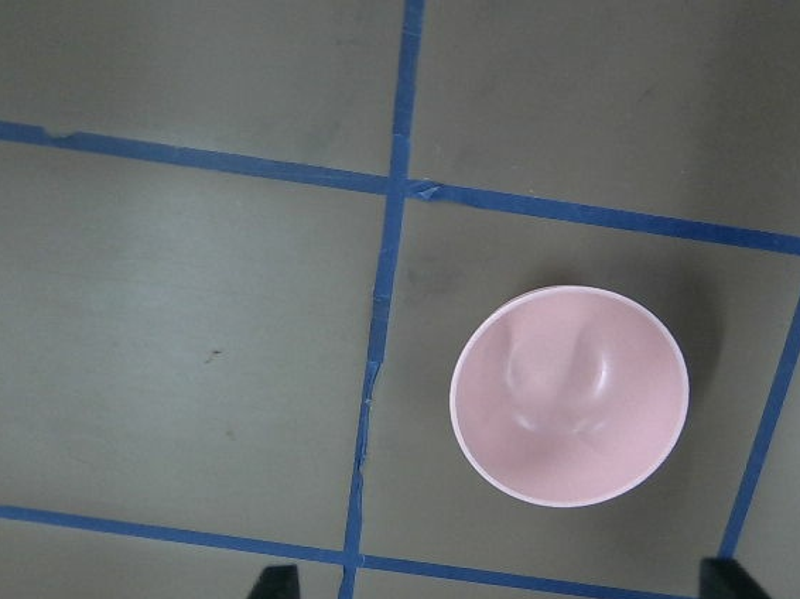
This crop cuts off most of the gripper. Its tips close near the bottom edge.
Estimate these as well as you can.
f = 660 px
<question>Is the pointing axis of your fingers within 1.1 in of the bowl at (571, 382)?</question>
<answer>No</answer>
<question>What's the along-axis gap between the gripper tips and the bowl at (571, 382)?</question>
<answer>Close to 0.222 m.</answer>
